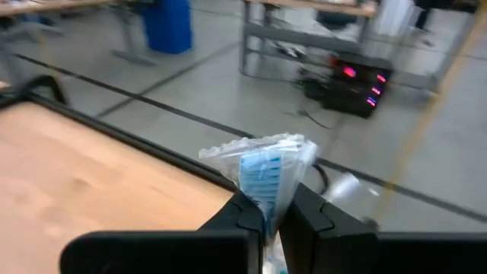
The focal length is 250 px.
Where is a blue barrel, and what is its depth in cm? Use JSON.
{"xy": [166, 15], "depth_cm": 289.3}
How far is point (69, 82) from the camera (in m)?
2.48
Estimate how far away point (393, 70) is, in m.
1.95
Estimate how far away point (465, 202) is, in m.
1.48
